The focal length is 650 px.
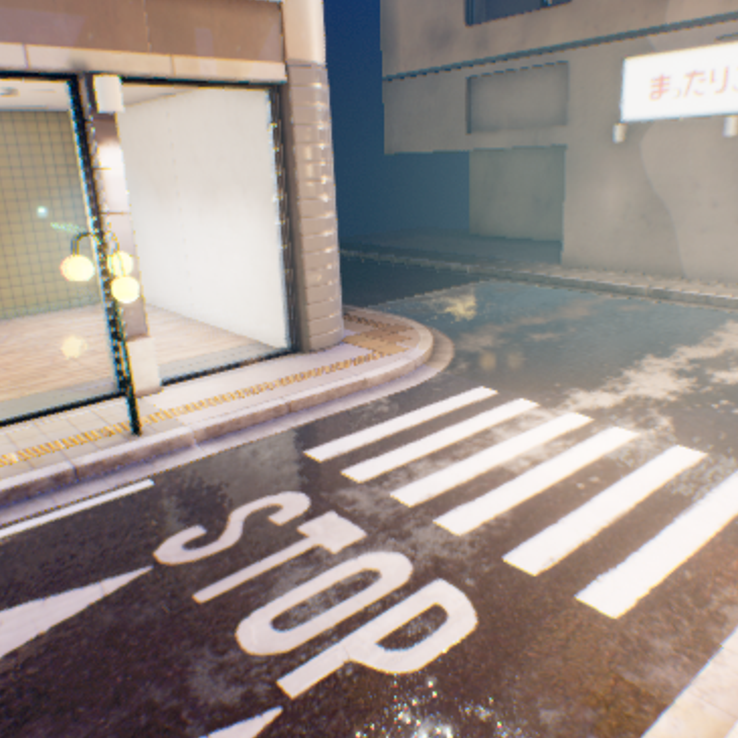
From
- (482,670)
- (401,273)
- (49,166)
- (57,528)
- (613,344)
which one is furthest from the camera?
(401,273)

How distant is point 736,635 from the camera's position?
4477 millimetres

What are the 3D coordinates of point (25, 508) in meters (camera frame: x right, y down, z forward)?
(-3.52, 1.43, 6.76)

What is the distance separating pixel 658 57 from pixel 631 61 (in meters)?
0.66

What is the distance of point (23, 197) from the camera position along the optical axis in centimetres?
1440

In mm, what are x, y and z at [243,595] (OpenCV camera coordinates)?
(-999, 1810, 5234)

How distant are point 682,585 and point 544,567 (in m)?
1.05

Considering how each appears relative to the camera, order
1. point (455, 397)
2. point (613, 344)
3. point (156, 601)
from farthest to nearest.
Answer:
point (613, 344) → point (455, 397) → point (156, 601)

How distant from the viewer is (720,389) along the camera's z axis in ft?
29.7

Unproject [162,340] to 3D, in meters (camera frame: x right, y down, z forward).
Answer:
(-3.89, -0.54, 12.35)

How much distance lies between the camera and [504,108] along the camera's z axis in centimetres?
1909

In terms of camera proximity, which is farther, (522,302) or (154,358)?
(522,302)

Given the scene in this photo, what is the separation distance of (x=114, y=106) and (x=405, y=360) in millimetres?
5369

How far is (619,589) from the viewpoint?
16.5 feet

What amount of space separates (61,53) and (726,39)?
13.7 meters

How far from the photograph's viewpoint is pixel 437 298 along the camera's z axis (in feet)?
52.2

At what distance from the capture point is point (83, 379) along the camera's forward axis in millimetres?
10277

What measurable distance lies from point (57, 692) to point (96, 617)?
74 cm

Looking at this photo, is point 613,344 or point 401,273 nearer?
point 613,344

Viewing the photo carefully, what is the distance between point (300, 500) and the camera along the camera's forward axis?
6655 millimetres

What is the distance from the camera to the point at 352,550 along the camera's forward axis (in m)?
5.74

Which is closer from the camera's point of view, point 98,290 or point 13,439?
point 13,439

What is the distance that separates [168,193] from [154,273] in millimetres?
2341
